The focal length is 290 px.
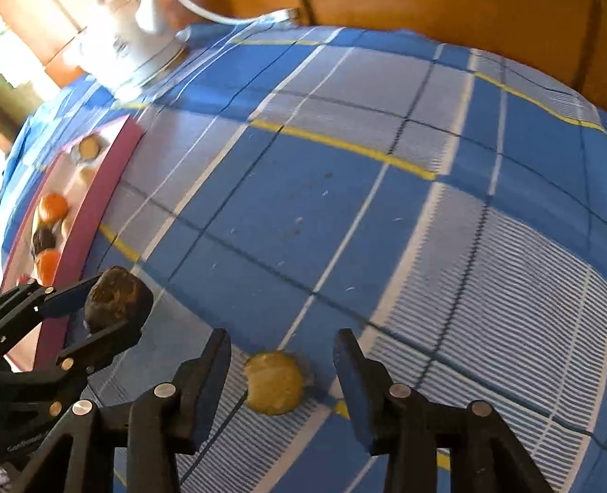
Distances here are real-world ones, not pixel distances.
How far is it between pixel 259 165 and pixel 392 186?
0.336 feet

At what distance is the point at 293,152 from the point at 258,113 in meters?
0.070

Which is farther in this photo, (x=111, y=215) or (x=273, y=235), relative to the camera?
(x=111, y=215)

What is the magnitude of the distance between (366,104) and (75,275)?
30.5cm

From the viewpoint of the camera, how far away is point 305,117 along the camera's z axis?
23.1 centimetres

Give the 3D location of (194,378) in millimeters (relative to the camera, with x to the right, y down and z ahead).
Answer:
(-32, 40, 76)

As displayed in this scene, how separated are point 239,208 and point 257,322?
0.085 metres

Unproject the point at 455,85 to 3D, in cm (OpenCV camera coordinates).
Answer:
(14.7, -15.3, 21.3)

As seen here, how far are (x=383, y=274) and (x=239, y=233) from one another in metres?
0.100

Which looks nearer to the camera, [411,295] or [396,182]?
[411,295]

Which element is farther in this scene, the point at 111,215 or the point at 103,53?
the point at 103,53

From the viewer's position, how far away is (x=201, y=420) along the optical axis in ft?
0.208

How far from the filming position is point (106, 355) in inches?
4.65

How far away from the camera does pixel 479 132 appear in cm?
18.6

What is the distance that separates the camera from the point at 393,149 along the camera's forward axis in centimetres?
19.7

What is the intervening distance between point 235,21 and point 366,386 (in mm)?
448

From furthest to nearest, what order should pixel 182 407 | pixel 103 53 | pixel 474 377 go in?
pixel 103 53 → pixel 474 377 → pixel 182 407

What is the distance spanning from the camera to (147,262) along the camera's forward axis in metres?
0.201

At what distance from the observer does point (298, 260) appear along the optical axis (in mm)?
177

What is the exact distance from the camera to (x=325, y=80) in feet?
0.820

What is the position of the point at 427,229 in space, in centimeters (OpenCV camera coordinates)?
(7.7, -1.1, 16.6)

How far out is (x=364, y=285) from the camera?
16.1cm

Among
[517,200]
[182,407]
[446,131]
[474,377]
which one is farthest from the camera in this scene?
[446,131]
